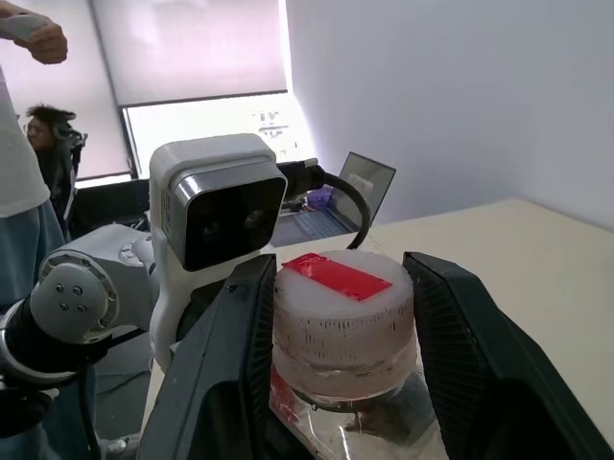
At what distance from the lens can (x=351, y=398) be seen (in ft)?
0.303

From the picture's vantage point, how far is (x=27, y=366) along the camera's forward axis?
0.240 m

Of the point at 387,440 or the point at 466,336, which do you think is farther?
the point at 387,440

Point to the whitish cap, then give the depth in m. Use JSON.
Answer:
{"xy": [341, 307], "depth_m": 0.086}

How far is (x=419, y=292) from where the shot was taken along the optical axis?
0.091m

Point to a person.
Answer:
(29, 192)

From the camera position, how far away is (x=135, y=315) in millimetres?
221

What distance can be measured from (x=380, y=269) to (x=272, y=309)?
0.102 feet

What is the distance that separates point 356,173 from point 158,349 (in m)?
0.961

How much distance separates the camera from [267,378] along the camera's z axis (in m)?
0.077

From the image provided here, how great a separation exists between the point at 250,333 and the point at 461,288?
42 mm

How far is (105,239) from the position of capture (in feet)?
0.752

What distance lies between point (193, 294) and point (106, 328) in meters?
0.112

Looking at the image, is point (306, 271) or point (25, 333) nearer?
point (306, 271)

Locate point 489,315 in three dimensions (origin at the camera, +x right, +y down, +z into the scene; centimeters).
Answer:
(3.4, 1.5, 6.7)

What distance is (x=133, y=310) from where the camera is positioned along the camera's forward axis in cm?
22.0

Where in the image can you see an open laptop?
(355, 183)

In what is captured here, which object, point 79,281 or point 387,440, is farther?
point 79,281

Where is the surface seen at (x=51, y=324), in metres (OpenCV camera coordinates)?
(-0.149, 0.057, 0.224)

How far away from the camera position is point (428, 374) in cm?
8.6
